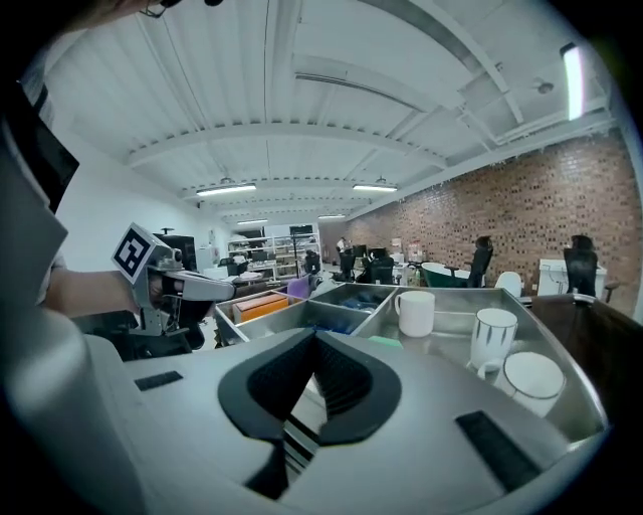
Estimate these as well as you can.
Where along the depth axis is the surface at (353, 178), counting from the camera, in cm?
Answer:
about 348.8 cm
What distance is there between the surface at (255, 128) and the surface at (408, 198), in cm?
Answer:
about 383.0 cm
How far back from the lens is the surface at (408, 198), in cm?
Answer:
about 356.7 cm
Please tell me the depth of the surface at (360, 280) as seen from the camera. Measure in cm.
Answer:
about 255.2 cm
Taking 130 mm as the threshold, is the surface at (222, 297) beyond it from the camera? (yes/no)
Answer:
yes
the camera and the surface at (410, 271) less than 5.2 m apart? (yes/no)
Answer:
yes
